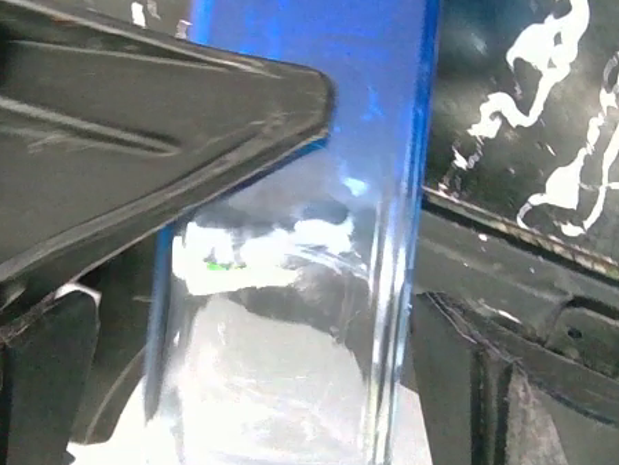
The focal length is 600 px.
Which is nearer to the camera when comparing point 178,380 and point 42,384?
point 42,384

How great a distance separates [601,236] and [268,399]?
187 millimetres

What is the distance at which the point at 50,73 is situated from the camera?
130 millimetres

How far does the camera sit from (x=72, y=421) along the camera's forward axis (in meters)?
0.130

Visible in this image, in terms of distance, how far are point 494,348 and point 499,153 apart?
0.183 metres

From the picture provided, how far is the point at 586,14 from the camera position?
227 millimetres

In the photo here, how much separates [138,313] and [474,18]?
6.96 inches

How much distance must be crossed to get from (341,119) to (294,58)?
1.8 cm

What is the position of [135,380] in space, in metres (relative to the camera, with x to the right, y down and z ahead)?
(-0.060, 0.050, 0.202)

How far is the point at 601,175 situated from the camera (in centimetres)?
25.1

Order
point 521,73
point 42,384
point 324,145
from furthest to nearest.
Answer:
point 521,73, point 324,145, point 42,384

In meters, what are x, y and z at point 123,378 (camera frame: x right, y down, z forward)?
(-0.062, 0.049, 0.196)

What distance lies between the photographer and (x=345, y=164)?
13.5 centimetres

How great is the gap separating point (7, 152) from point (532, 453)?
116 mm

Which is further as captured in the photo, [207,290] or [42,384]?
[207,290]

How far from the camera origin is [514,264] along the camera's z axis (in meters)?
0.291

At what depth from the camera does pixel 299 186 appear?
5.31 inches

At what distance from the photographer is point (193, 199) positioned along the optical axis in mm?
124

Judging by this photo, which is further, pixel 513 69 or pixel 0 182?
pixel 513 69

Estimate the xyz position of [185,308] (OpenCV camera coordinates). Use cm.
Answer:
(-2.9, 1.8, 13.8)

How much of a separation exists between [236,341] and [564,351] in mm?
210

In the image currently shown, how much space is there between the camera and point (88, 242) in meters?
0.119

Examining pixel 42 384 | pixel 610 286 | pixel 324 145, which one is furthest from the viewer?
pixel 610 286
